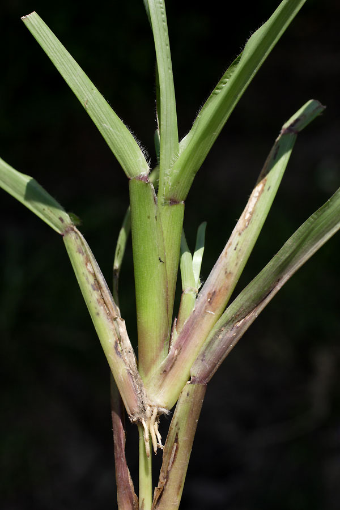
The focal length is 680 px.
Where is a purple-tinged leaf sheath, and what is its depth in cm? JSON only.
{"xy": [228, 266], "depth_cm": 12.8}
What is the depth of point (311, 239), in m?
0.124
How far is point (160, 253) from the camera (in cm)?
12.6
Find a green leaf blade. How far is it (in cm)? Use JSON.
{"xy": [90, 99], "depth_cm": 12.2}
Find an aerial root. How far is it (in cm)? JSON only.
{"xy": [151, 429], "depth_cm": 12.4}
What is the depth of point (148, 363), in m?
0.127
